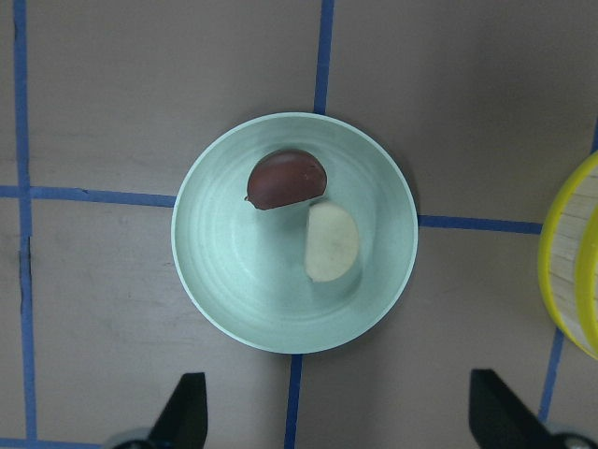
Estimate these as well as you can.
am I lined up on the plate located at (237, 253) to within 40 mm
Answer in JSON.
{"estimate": false}

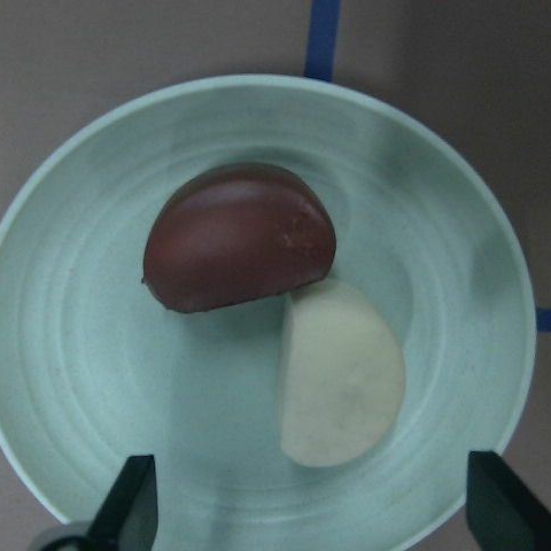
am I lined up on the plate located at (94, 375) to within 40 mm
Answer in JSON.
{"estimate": false}

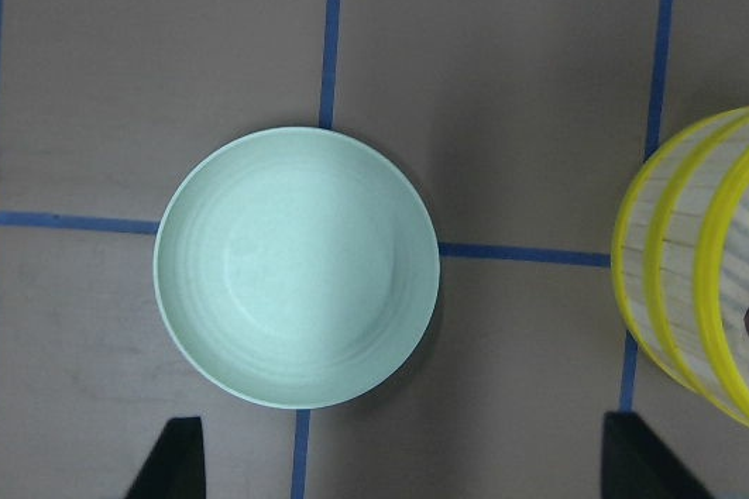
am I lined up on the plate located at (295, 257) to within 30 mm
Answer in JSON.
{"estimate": false}

